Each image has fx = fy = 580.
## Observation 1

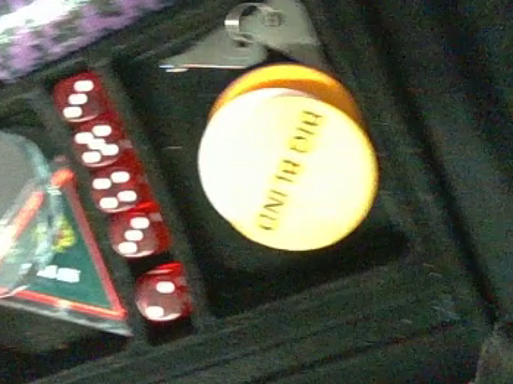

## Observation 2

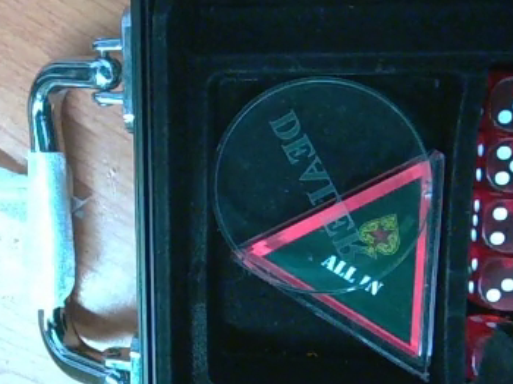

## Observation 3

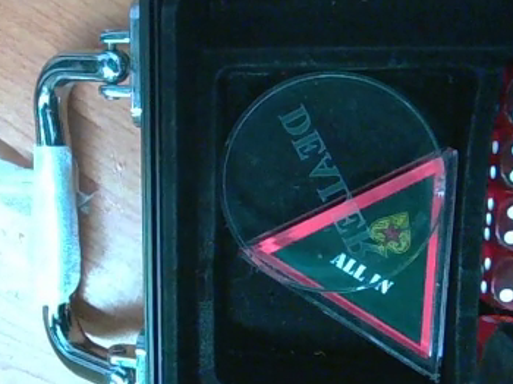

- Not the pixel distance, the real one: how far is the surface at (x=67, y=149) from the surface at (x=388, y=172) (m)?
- About 0.096 m
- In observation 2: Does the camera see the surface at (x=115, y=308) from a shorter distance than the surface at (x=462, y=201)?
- No
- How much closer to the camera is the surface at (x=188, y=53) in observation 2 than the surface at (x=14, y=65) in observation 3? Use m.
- 0.027 m
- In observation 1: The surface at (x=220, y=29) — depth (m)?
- About 0.186 m
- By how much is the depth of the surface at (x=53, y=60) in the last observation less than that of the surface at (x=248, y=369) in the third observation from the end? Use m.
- 0.042 m
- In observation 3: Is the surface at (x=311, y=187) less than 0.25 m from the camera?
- Yes
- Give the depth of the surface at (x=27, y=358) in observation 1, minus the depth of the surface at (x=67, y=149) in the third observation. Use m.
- 0.038 m
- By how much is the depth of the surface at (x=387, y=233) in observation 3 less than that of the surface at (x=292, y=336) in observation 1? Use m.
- 0.028 m
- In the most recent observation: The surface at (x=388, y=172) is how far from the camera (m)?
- About 0.166 m
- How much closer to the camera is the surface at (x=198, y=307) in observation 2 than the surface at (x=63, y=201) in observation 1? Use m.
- 0.026 m
